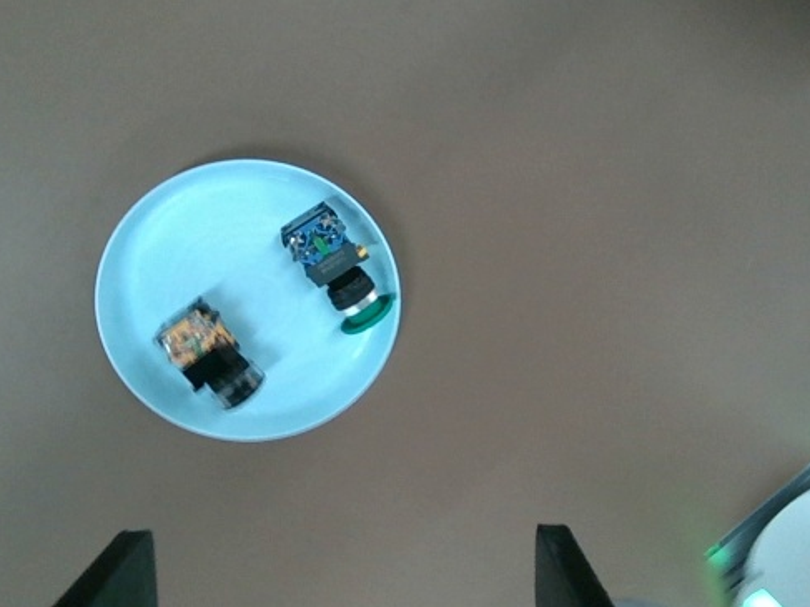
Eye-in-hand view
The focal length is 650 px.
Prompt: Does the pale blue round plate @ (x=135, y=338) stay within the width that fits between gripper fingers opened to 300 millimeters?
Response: yes

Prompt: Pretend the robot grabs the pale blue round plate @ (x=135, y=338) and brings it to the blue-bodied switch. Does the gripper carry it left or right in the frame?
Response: right

